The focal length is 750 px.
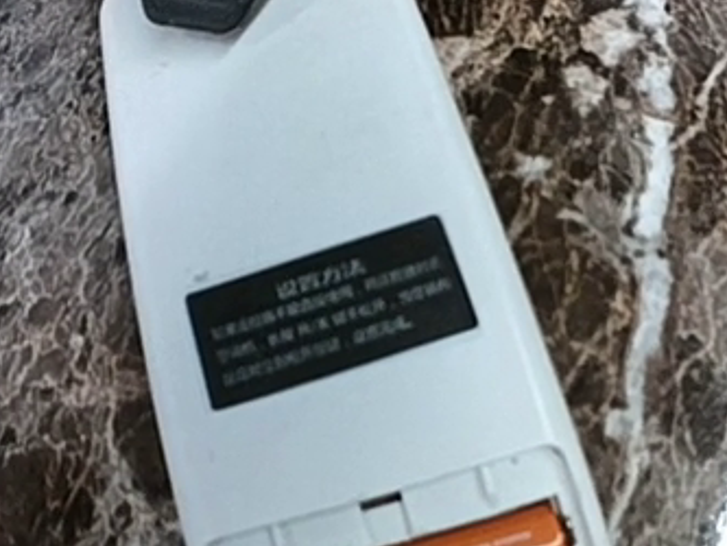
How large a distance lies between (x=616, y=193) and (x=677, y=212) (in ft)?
0.04

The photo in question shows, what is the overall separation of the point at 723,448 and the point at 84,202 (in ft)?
0.39

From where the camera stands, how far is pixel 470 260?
0.10m

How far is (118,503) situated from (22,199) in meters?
0.06

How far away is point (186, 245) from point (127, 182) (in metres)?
0.02

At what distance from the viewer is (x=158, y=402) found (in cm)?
9.8

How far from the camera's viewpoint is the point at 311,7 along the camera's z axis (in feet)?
0.37

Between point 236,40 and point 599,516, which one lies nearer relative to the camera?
point 599,516

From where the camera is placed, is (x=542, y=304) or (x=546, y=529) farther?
(x=542, y=304)

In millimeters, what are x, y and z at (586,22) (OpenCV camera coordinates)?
(43, -49, 135)

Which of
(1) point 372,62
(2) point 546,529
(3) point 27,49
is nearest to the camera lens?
(2) point 546,529

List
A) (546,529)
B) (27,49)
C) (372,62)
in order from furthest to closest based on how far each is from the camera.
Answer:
(27,49) > (372,62) > (546,529)

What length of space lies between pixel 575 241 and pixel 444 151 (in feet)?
0.10

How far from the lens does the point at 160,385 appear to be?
9.8 centimetres

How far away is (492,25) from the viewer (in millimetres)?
138

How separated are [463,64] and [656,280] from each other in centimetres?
5.3

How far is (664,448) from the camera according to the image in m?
0.10

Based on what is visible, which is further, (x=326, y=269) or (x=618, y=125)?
(x=618, y=125)

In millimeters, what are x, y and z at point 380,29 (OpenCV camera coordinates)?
(2, -37, 111)

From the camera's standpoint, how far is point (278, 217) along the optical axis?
0.10 metres

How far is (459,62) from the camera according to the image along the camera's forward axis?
13.5 cm

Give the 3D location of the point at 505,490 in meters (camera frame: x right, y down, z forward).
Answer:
(0.017, 0.027, 0.088)

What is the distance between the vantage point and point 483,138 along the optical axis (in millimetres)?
129
